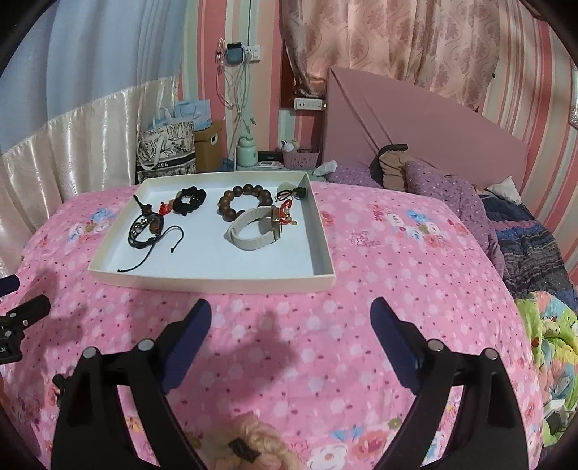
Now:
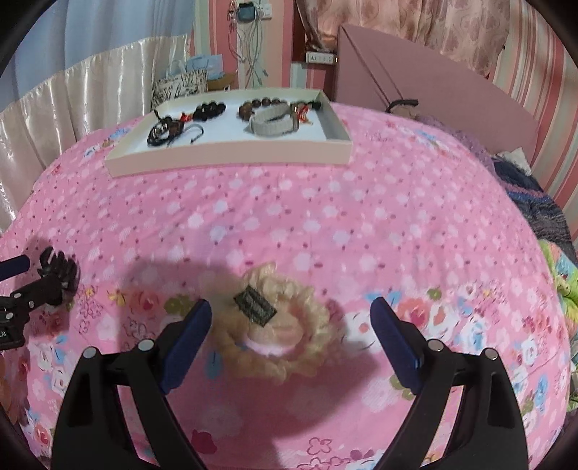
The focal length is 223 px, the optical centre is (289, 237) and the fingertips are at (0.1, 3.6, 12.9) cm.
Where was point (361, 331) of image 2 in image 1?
[326, 459]
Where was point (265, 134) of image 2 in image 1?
[245, 249]
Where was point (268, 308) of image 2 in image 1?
[254, 452]
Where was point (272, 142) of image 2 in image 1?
[252, 279]
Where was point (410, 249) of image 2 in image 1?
[379, 385]
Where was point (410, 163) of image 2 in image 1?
[395, 275]
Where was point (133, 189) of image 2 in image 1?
[122, 307]
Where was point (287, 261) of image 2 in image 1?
[268, 409]
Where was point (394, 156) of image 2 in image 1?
[379, 267]
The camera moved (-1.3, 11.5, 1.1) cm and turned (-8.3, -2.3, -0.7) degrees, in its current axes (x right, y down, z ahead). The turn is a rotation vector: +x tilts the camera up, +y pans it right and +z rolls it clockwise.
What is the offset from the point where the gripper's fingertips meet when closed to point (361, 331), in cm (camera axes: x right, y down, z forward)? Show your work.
In image 1: (326, 459)
Lens distortion: too large to triangulate
Depth ≈ 13.5 cm
Right of the camera ≈ 4.9 cm
Down from the camera ≈ 6.3 cm
Offset = (right, down, depth) - fingertips = (4.9, 6.3, 13.5) - (0.1, 3.6, 12.9) = (4.8, 2.7, 0.6) cm
Between the fingers? no
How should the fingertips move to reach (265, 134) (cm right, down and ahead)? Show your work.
In image 1: (245, 249)
Lens distortion: too large to triangulate
Depth ≈ 28.8 cm
Right of the camera ≈ -3.4 cm
Down from the camera ≈ -14.5 cm
Offset = (right, down, depth) - fingertips = (-3.4, -14.5, 28.8) - (0.1, 3.6, 12.9) = (-3.5, -18.1, 15.9) cm
Between the fingers? no
